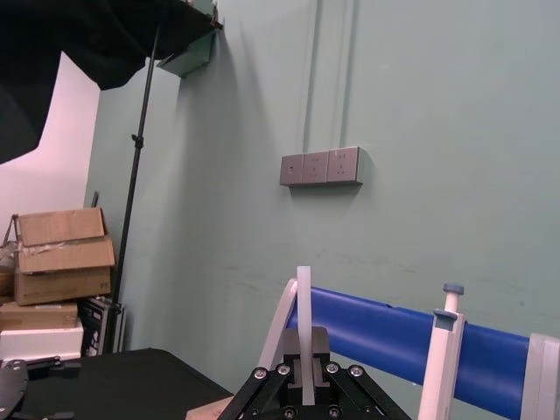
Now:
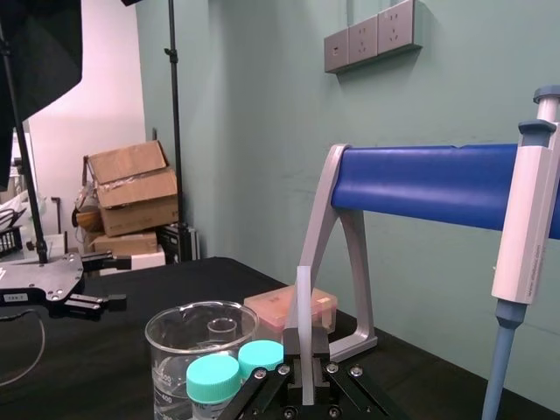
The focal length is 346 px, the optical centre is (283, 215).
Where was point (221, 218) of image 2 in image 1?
[155, 298]
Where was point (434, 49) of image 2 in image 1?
[372, 188]
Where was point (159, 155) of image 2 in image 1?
[99, 223]
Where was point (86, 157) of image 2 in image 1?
[15, 216]
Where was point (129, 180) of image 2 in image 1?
[59, 245]
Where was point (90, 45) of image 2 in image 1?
hidden
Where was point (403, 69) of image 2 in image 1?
[346, 197]
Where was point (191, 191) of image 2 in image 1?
[126, 264]
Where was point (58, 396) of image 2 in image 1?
out of view
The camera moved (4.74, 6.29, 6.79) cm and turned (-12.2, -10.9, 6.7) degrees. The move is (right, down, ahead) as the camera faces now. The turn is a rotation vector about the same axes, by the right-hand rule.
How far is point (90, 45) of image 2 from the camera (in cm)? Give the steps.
Match in image 1: hidden, so can't triangulate
Depth: about 236.5 cm
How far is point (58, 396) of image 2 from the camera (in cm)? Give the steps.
Match in image 1: out of view, so can't triangulate
Depth: about 37.6 cm
